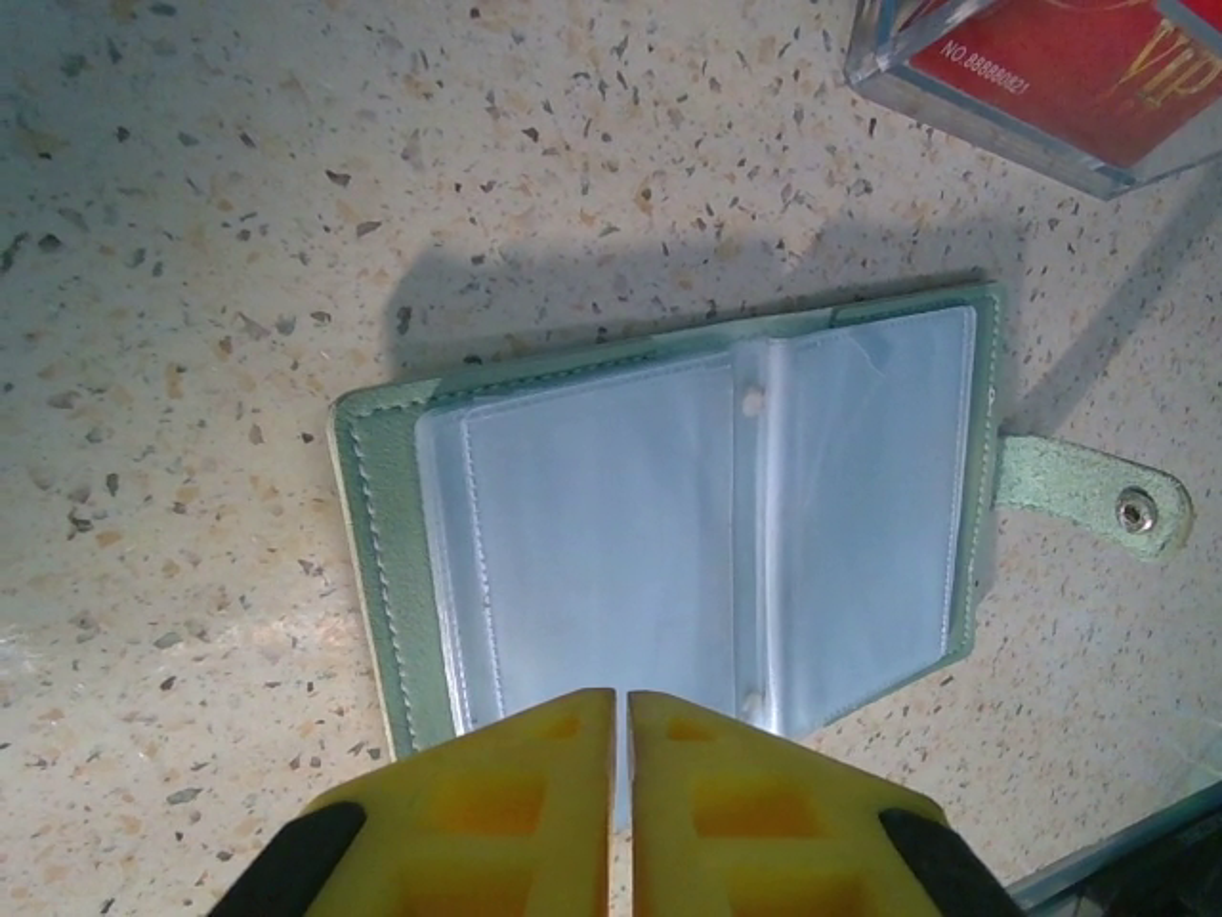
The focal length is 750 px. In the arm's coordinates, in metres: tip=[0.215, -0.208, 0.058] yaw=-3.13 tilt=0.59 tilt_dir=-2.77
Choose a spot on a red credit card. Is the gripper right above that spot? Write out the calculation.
Red credit card: at (1104, 75)
Spot straight below the gripper: (499, 608)
Offset right in the image ~ 0.131 m
Offset up in the image ~ 0.092 m
Image right, in the arm's axes = (cos(yaw), sin(yaw)) = (cos(-3.13), sin(-3.13)) = (-1.000, -0.012)
Image up, in the arm's axes = (-sin(yaw), cos(yaw)) = (0.012, -1.000)
Move = offset right * image right + offset up * image up = 0.131 * (-1.000, -0.012) + 0.092 * (0.012, -1.000) = (-0.130, -0.094) m
New position = tip + move = (0.215, -0.208) + (-0.130, -0.094) = (0.085, -0.302) m
Length of the move = sqrt((-0.130)**2 + (-0.094)**2) = 0.160 m
Lined up (within 0.02 m)? 0.160 >= 0.02, so no
